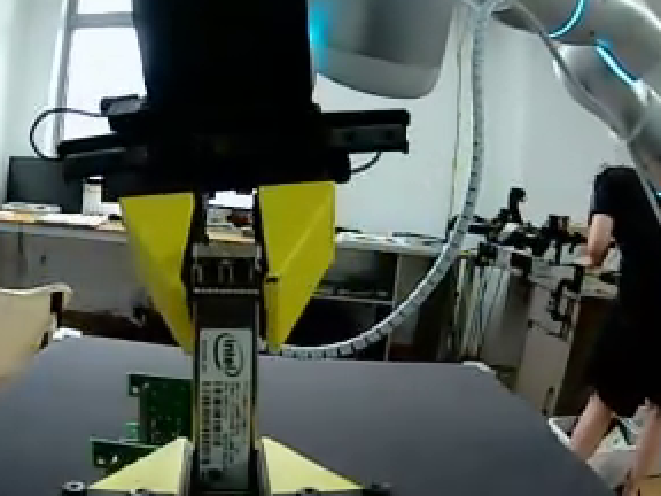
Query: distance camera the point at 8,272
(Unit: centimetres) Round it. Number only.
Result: 269
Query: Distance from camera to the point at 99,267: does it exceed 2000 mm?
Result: yep
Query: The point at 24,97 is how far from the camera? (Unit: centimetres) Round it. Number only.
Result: 288
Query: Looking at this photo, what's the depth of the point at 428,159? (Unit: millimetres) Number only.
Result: 3107
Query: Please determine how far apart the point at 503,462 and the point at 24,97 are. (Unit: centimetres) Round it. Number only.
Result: 364
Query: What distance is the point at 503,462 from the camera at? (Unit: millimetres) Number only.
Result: 470
